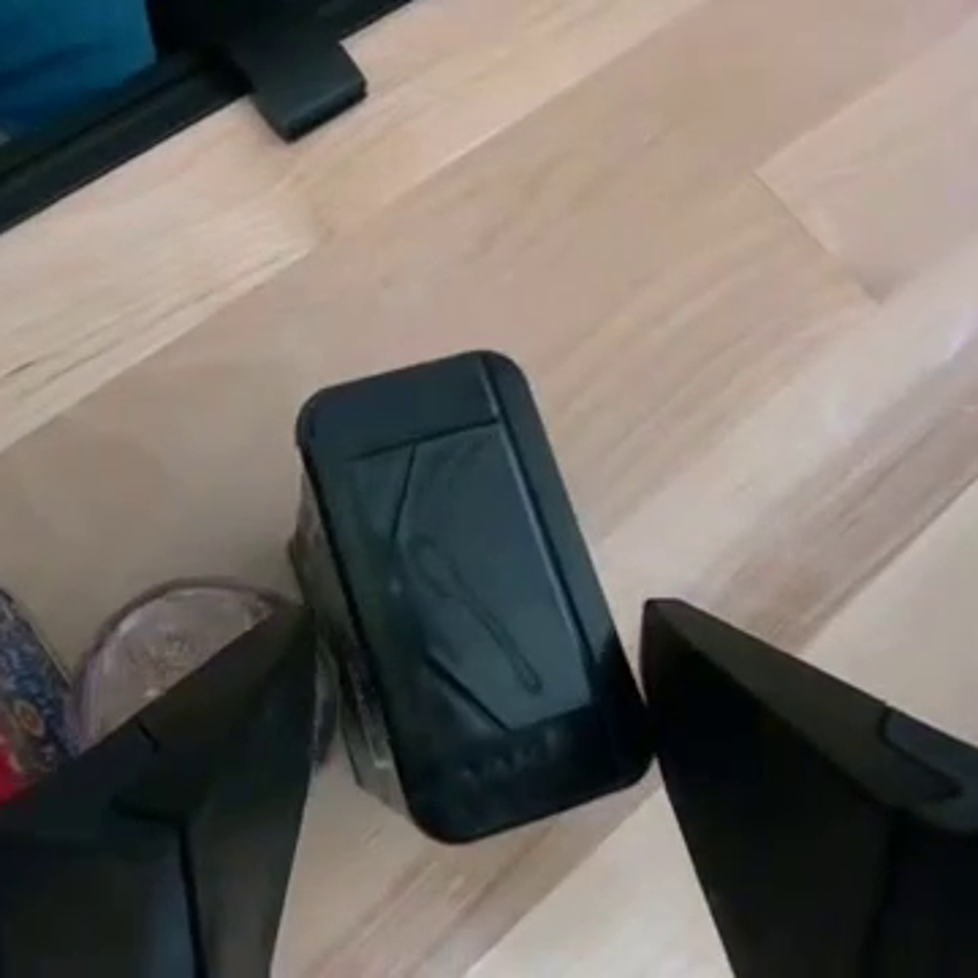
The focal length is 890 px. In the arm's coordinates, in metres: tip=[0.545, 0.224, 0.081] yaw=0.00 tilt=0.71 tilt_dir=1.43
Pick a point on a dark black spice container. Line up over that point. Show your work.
Dark black spice container: at (495, 718)
Going straight down, the gripper lands at: (470, 638)
Offset right in the image ~ 0.002 m
Offset up in the image ~ -0.010 m
Image right, in the arm's axes = (cos(yaw), sin(yaw)) = (cos(0.00), sin(0.00)) = (1.000, 0.000)
Image up, in the arm's axes = (-sin(yaw), cos(yaw)) = (0.000, 1.000)
Move = offset right * image right + offset up * image up = 0.002 * (1.000, 0.000) + (-0.010) * (0.000, 1.000) = (0.002, -0.010) m
Target = tip + move = (0.545, 0.224) + (0.002, -0.010) = (0.547, 0.214) m
Length of the move = sqrt(0.002**2 + (-0.010)**2) = 0.010 m
Lined up already (within 0.02 m)? 0.010 < 0.02, so yes
